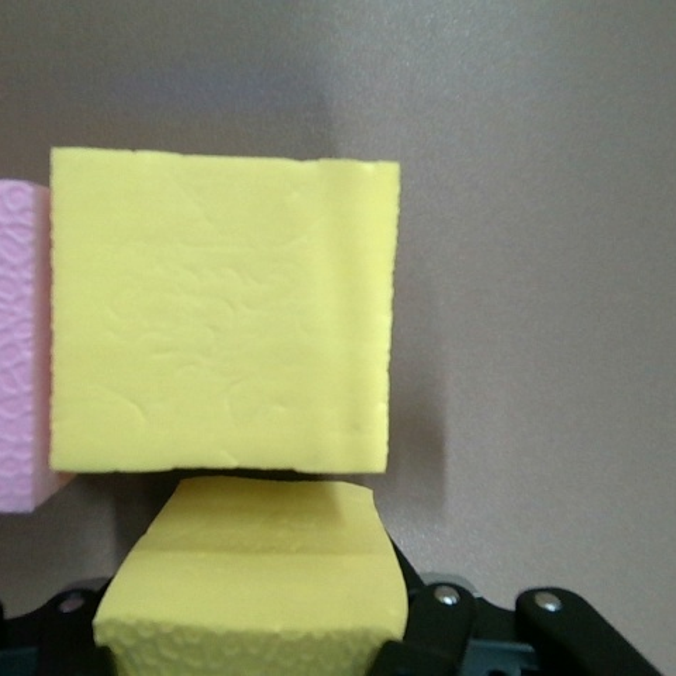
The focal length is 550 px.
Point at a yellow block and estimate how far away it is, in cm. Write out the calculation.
Position in the image: (252, 571)
Opposite edges: (116, 576), (402, 576)
Span in the image = 402 - 116 = 286 px
Real span ≈ 5.6 cm
Distance = focal length * real span / span in the image = 550 * 5.6 / 286 = 10.8 cm
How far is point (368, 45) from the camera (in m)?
0.160
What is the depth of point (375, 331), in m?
0.100
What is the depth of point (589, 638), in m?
0.096
